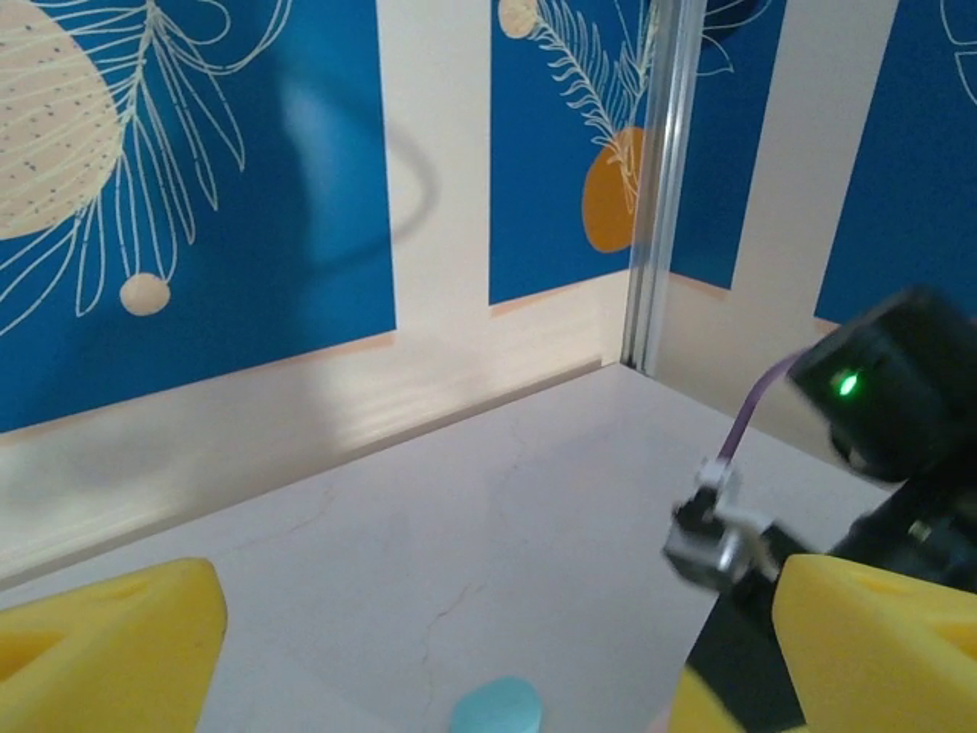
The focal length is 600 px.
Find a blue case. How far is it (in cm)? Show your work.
Position in the image: (496, 706)
Edge pixels: (455, 704), (541, 704)
Size in pixels = 541 - 455 = 86 px
Physical size ≈ 5.5 cm
Distance = focal length * physical size / size in pixels = 600 * 5.5 / 86 = 38.4 cm
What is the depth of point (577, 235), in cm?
77.1
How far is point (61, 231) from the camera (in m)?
0.441
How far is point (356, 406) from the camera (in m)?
0.653
